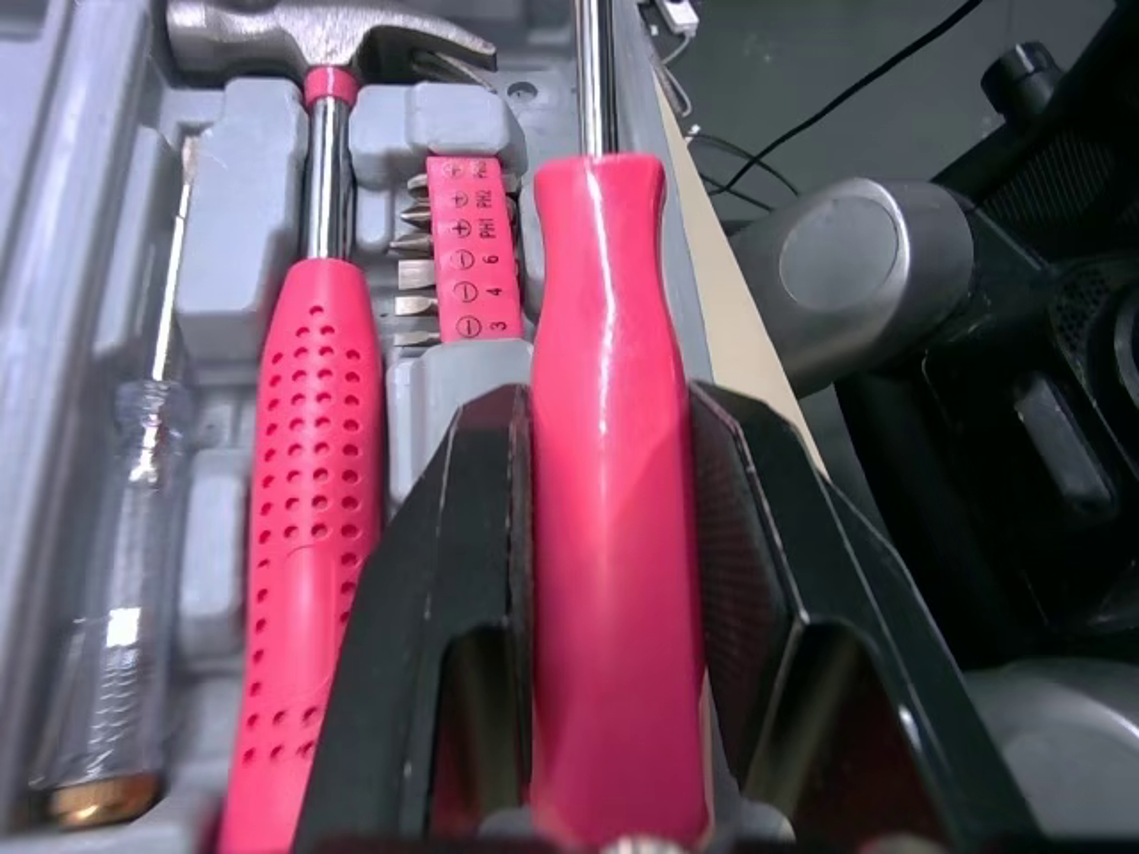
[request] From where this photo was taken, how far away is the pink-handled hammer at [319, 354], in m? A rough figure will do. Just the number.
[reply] 0.11
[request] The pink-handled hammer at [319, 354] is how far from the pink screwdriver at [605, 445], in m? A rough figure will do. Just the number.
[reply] 0.05
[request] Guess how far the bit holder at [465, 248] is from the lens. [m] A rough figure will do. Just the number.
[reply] 0.12
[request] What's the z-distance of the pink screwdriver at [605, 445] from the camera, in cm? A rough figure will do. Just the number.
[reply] 8
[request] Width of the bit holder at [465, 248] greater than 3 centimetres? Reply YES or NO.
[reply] NO
